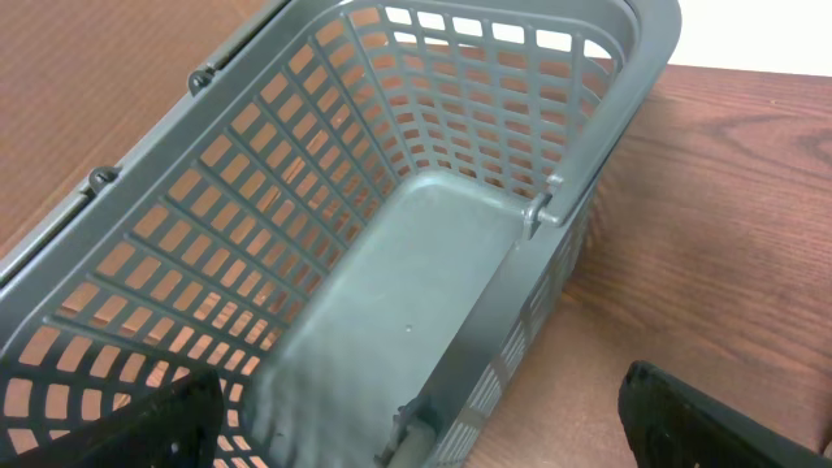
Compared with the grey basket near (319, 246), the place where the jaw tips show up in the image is lower.
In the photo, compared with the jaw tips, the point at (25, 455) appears lower.
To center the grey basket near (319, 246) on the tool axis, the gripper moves 111 millimetres to the left and 145 millimetres down.
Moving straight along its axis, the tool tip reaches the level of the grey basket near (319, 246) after 343 millimetres.
